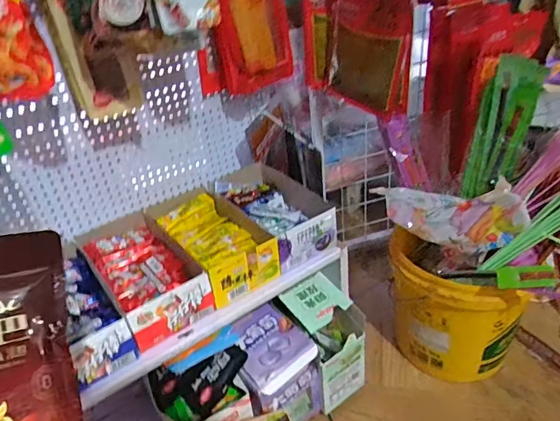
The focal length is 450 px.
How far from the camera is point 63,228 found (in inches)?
29.92

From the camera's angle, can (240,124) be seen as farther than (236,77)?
Yes

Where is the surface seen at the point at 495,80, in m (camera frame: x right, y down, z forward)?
(0.368, -0.222, 0.769)

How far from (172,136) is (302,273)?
0.338 m

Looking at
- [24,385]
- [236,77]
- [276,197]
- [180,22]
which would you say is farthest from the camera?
[276,197]

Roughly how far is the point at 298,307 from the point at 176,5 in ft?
1.666

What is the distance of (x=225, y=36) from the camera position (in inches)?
28.40

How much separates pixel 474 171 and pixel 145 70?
1.997ft

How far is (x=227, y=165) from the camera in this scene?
2.983ft

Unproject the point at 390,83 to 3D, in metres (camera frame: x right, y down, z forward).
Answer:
(0.188, -0.216, 0.765)

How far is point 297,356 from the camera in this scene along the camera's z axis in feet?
2.341

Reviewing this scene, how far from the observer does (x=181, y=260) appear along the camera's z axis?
701mm

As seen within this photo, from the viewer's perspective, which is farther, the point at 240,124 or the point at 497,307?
the point at 240,124

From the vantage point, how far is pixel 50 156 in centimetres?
69.8

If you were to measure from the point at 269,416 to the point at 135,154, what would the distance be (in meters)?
0.477

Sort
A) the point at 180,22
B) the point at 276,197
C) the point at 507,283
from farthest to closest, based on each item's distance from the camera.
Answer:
the point at 276,197
the point at 507,283
the point at 180,22

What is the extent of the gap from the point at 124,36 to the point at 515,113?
61.8 cm

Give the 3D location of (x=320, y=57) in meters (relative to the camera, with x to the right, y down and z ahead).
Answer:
(0.078, -0.291, 0.859)

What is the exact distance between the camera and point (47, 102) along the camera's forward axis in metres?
0.664

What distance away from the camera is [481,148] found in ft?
2.678

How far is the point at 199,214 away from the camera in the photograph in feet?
2.655

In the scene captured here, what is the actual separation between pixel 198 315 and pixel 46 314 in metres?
0.370

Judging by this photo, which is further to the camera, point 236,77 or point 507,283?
point 236,77
